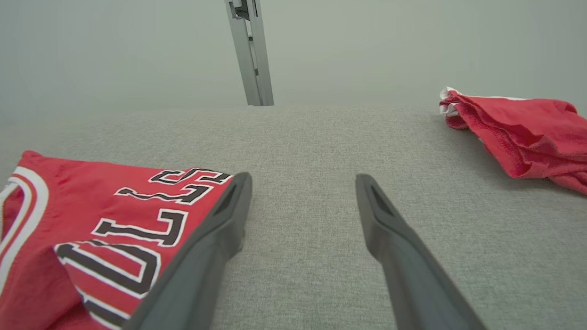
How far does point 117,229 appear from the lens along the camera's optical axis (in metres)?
0.18

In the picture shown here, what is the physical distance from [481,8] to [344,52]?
31.4 centimetres

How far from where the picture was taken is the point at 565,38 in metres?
0.58

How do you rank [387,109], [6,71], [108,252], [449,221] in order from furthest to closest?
[6,71]
[387,109]
[449,221]
[108,252]

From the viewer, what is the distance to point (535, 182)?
239 millimetres

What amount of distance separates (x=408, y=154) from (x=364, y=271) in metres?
0.15

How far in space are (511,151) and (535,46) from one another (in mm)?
601

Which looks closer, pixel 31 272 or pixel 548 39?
pixel 31 272

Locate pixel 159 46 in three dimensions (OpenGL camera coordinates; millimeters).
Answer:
(-352, 310, -674)

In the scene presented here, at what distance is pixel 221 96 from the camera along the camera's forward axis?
0.75 metres

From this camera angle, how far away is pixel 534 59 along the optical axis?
2.021 feet

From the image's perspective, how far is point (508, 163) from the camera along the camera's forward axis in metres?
0.23

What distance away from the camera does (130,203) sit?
0.618 feet

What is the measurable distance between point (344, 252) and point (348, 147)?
0.449 ft

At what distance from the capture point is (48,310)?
156 millimetres

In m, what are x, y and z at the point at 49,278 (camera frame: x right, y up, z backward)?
(-0.150, -0.070, -0.157)

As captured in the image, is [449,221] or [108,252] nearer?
[108,252]

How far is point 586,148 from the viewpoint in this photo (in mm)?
210

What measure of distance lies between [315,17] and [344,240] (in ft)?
1.88

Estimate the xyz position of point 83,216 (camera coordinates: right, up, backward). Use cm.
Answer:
(-15.4, -3.8, -19.0)

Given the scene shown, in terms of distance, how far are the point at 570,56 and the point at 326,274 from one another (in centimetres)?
84.5

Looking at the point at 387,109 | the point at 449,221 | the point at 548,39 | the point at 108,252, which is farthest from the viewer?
the point at 548,39
